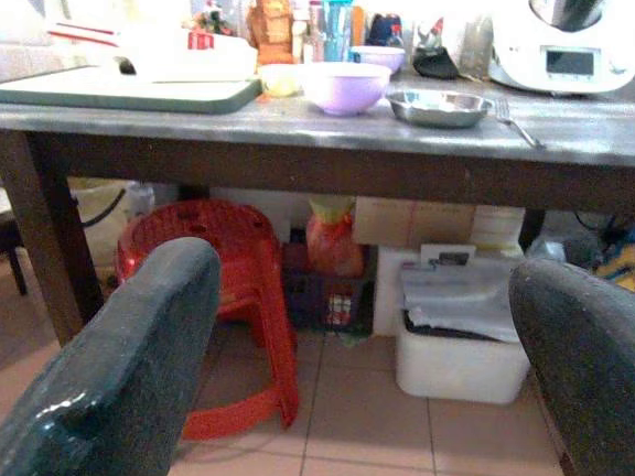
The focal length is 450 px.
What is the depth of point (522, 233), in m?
1.232
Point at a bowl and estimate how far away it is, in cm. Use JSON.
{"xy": [344, 88], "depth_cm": 62.2}
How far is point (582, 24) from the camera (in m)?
0.888
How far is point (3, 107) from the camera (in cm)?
64.7
